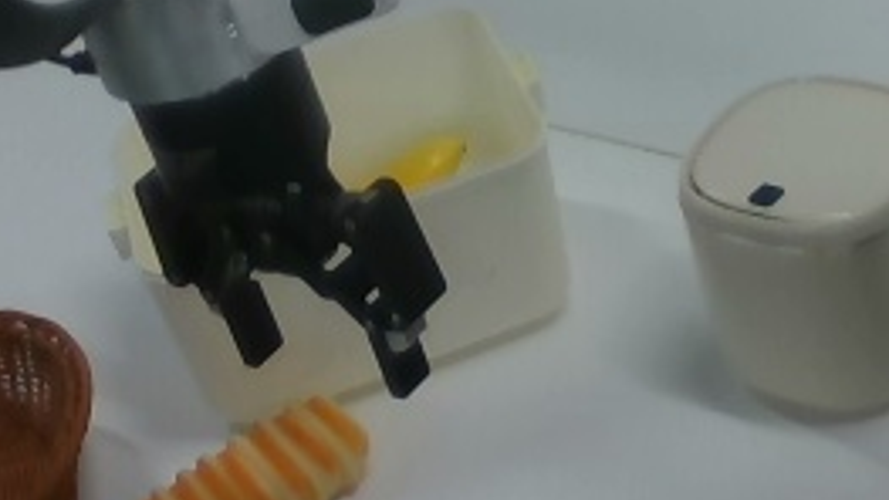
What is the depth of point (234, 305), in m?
0.93
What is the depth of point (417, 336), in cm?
88.2
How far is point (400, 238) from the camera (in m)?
0.85
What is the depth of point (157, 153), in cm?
84.6
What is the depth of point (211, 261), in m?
0.90
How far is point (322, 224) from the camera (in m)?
0.85
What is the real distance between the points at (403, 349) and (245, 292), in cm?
10.1
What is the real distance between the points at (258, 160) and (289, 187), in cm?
1.9
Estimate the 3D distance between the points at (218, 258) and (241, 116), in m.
0.10
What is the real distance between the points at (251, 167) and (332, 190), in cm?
4.2
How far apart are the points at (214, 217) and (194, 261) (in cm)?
5.4
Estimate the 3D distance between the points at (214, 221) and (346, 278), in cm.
7.0
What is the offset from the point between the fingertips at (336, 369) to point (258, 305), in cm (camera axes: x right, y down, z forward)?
-3.8, -2.7, 2.0
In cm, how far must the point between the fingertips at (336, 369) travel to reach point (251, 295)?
5.4
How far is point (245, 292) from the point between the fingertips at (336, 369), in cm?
5.6
